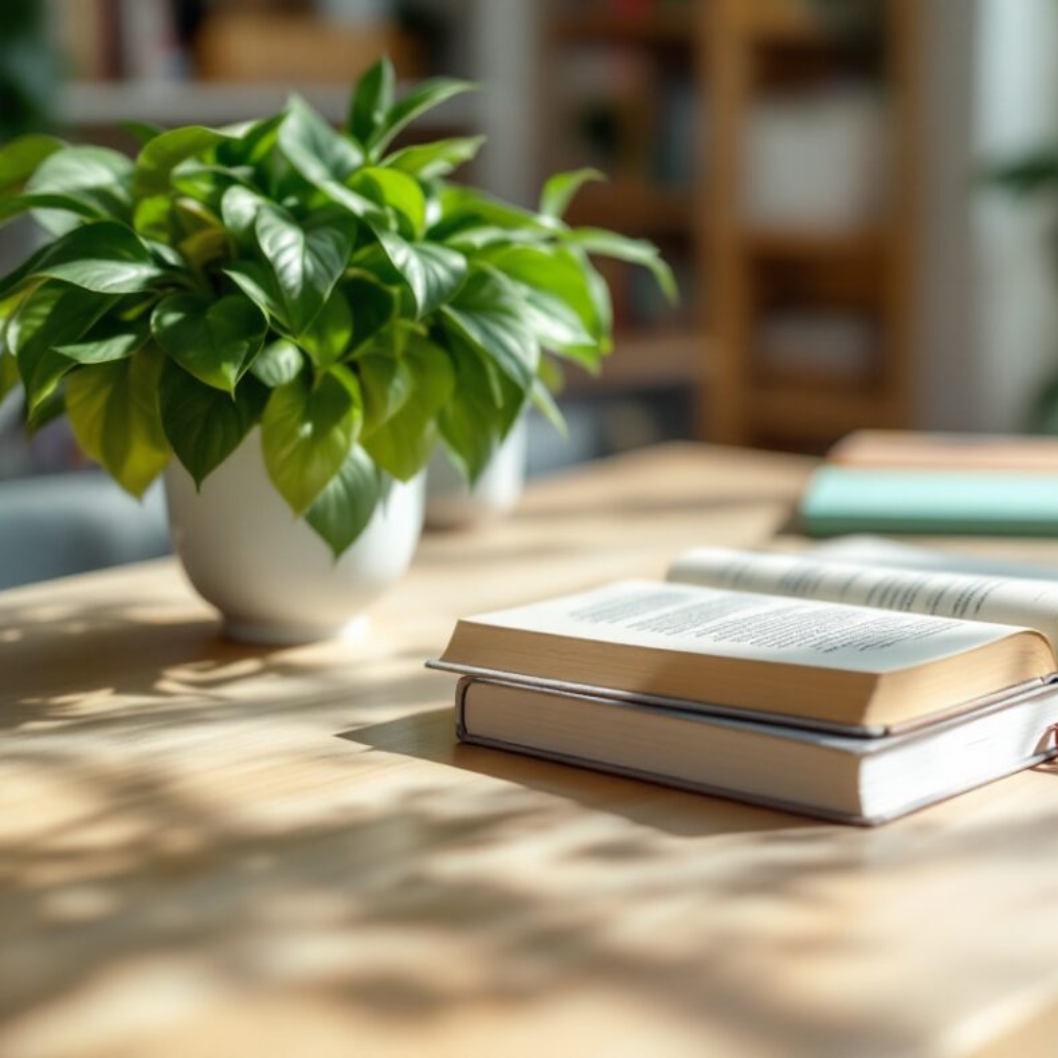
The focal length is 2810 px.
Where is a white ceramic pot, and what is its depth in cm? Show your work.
Pixel: (282, 551)
Edges: (173, 526), (396, 579)
Apparent size = √((396 − 173)² + (579 − 526)²) = 229 px
Physical size ≈ 9.7 cm
Distance = focal length × physical size / apparent size = 2810 × 9.7 / 229 = 119.0 cm
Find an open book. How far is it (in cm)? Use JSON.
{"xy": [827, 637], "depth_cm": 104.0}
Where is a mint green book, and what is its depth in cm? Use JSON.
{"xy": [974, 502], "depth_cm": 146.4}
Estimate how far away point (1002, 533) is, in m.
1.453
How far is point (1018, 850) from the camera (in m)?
0.946
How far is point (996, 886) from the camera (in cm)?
91.4
